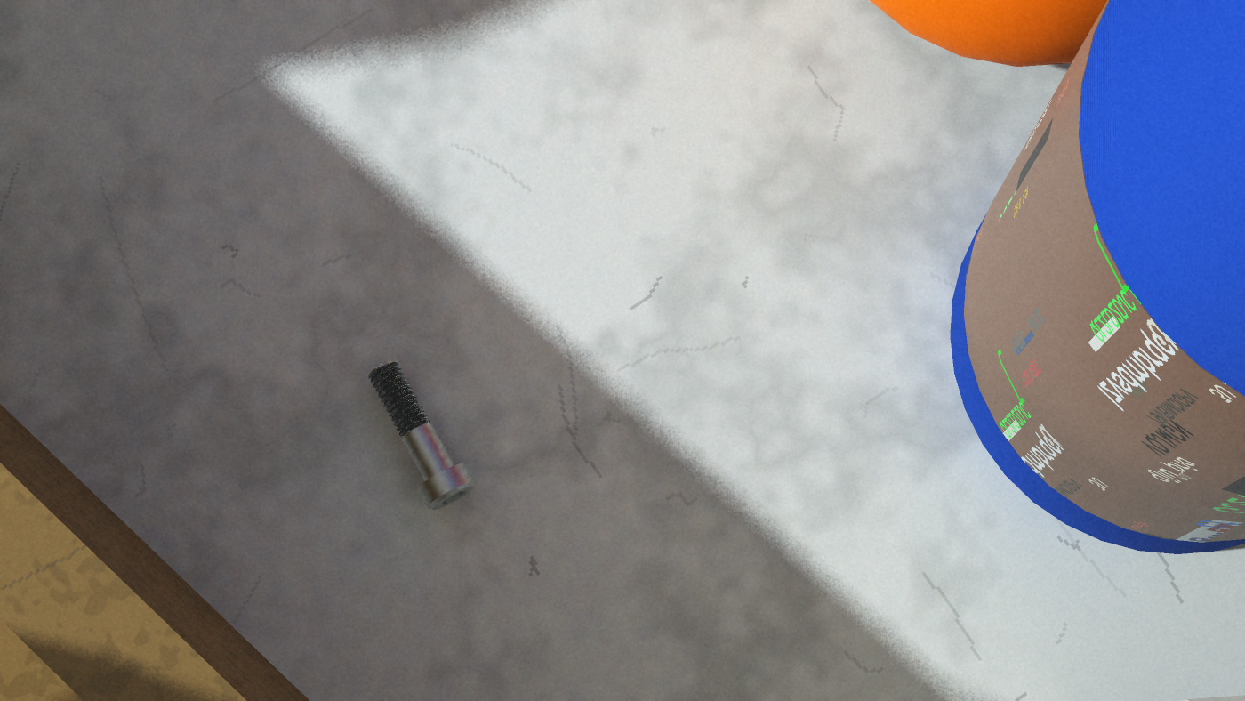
<question>Camera-wise, the spot at pixel (194, 691) or the bolt at (421, 439), which is closer?</question>
<answer>spot at pixel (194, 691)</answer>
<question>What's the depth to the spot at pixel (1228, 49) in inches?</question>
<answer>7.9</answer>
<question>What's the camera depth reading for the spot at pixel (162, 486) in inches?</question>
<answer>12.8</answer>
<question>Which has more distance from the camera: the spot at pixel (104, 651) or the spot at pixel (990, 125)?</question>
<answer>spot at pixel (990, 125)</answer>
